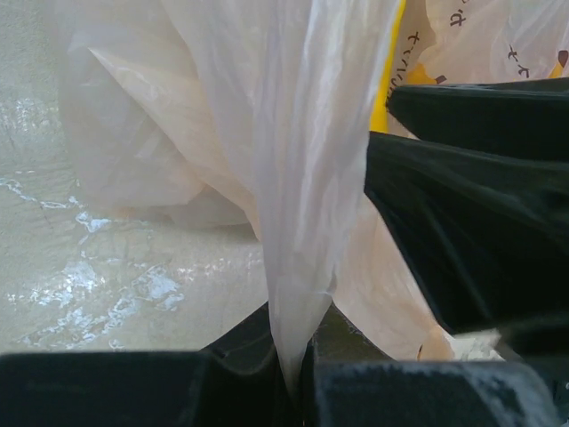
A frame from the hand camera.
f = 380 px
Judging by eye, pixel x=132, y=341 is 278 mm from the camera.
Judging by eye, pixel x=562, y=95 is 103 mm from the camera.
Judging by eye, pixel x=428, y=174 is 100 mm from the camera.
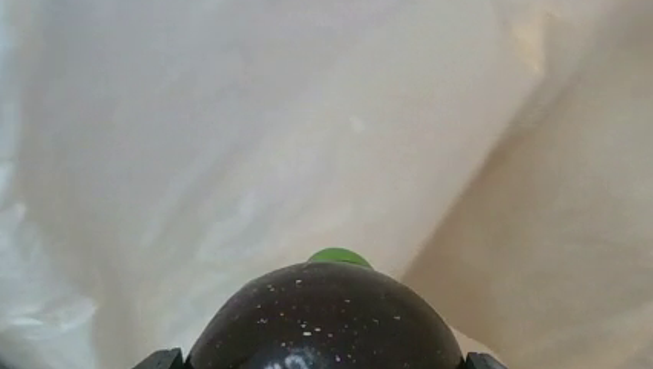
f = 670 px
Judging by eye, pixel x=479, y=328 is 236 mm from the camera.
Judging by eye, pixel x=593, y=334 is 217 mm from the camera.
Judging by eye, pixel x=186, y=314 is 269 mm from the camera.
